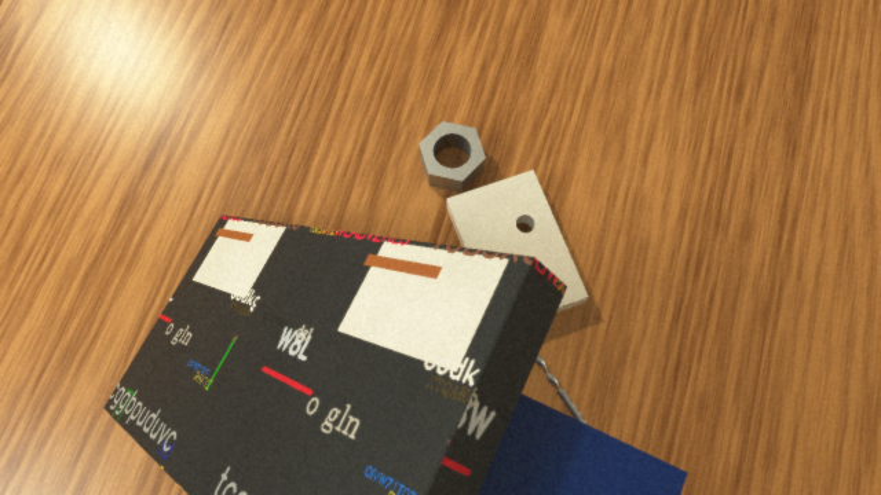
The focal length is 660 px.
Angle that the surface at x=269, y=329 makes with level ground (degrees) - 43°
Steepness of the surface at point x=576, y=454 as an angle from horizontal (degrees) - 0°
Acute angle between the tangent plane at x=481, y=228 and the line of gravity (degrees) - 90°
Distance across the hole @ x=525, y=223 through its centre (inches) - 0.4 inches
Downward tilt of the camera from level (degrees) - 73°
